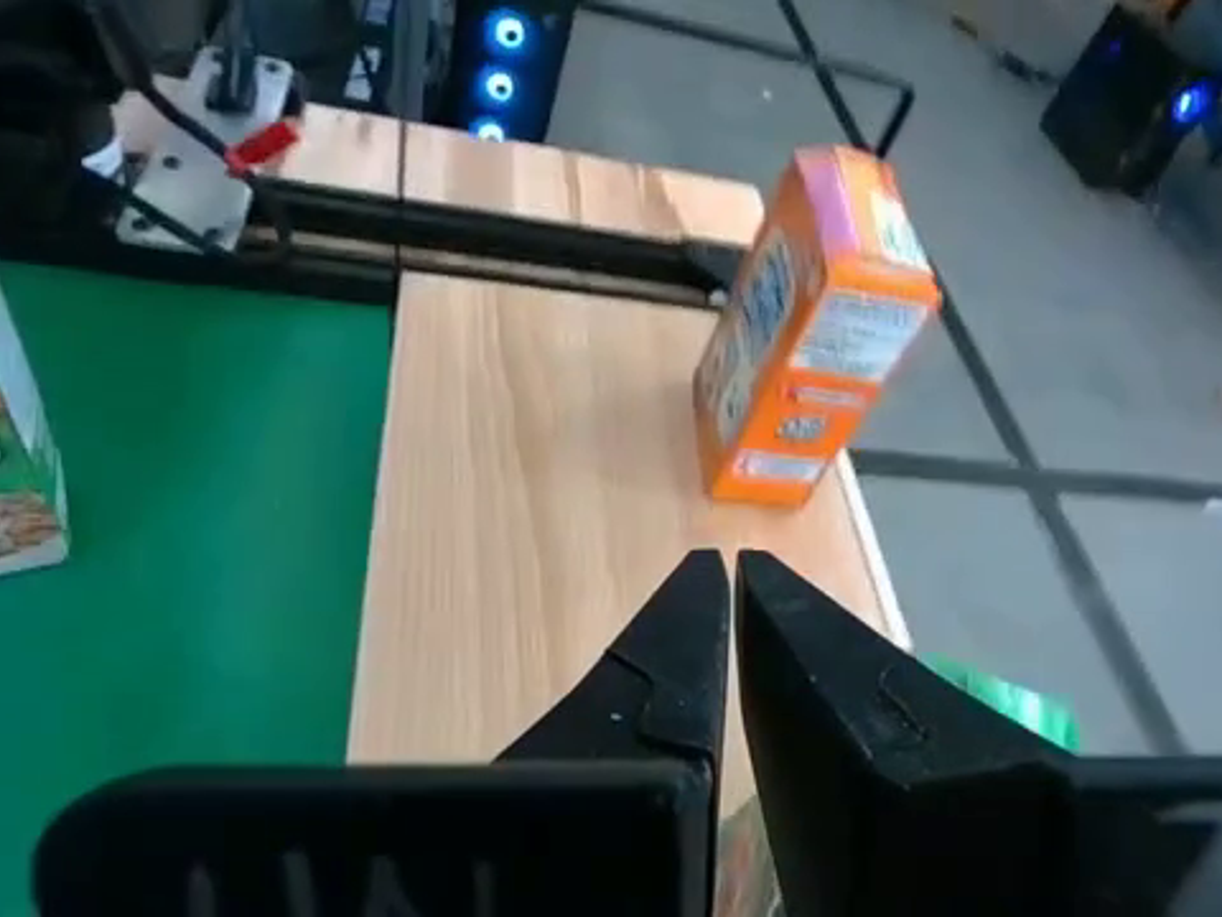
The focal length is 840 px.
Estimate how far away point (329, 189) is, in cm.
44.4
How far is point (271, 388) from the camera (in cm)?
37.5
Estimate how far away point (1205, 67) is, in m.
2.56
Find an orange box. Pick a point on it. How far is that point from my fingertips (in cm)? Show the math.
Where the fingertips would meet: pixel (745, 597), depth ≈ 10.9 cm
Orange box: pixel (833, 301), depth ≈ 26.5 cm
Forward = object depth - fingertip depth = 26.5 - 10.9 = 15.6 cm
Right of the fingertips ≈ 4.3 cm
Down from the fingertips ≈ -6.7 cm
Straight-line distance = √(forward² + right² + down²) = √(15.6² + 4.3² + (-6.7)²) = 17.5 cm
